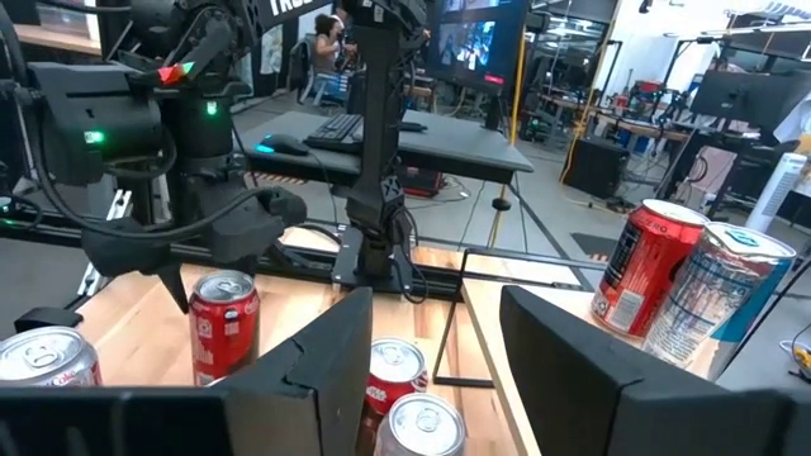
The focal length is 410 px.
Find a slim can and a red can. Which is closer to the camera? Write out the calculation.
Slim can: pixel (423, 424), depth ≈ 29.2 cm
Red can: pixel (223, 305), depth ≈ 33.2 cm
Comparison: 29.2 < 33.2
Answer: slim can
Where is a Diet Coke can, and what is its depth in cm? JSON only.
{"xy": [48, 359], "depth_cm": 28.5}
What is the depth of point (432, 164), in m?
1.01
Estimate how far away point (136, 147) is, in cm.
28.9
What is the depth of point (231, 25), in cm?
30.0
